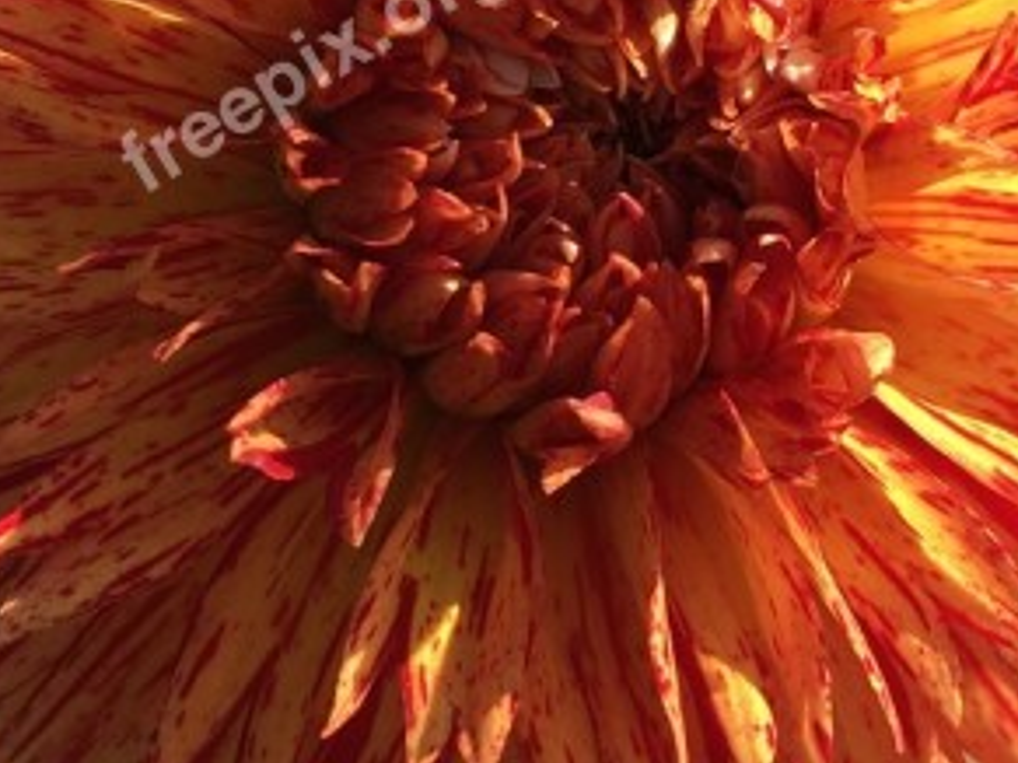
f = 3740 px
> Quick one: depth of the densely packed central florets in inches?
13.3 inches.
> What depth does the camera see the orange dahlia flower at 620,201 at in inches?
13.2 inches.
